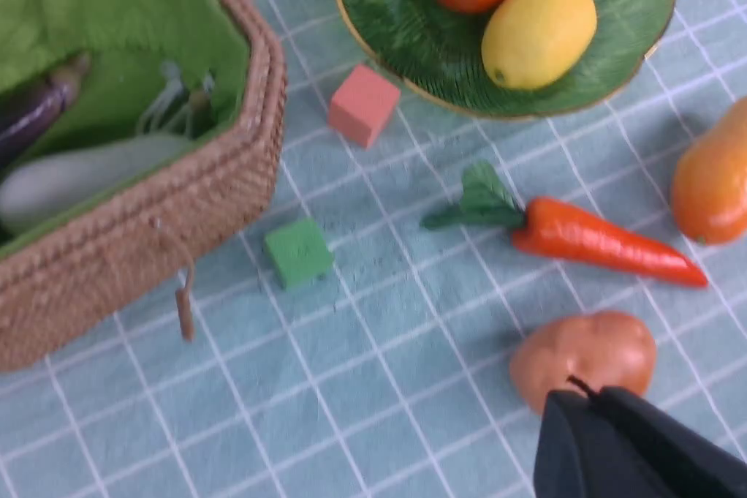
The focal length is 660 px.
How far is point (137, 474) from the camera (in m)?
0.404
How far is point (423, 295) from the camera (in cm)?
45.4
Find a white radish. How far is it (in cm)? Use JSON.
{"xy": [78, 178], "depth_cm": 37.3}
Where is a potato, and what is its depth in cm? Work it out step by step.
Location: (581, 358)
Edge pixels: (509, 374), (656, 346)
Apparent span = √((656 - 509)² + (374 - 346)²) = 150 px
True span ≈ 8.9 cm
Depth = focal length · true span / apparent span = 660 · 8.9 / 150 = 39.2 cm
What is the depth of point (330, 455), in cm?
41.9
